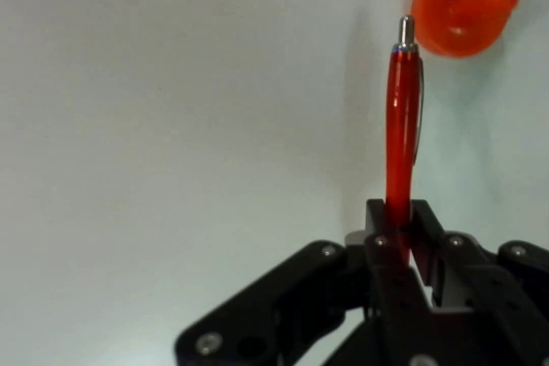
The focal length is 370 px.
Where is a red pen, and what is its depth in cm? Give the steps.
Pixel: (405, 69)
Edges: (386, 121), (420, 122)
Size in the image = √((420 - 386)² + (122 - 121)²) = 34 px
Actual size ≈ 1.3 cm
Distance from the camera = focal length · actual size / size in the image = 370 · 1.3 / 34 = 14.1 cm
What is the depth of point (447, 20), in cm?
15.8
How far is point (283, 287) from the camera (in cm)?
10.2
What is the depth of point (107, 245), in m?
0.20
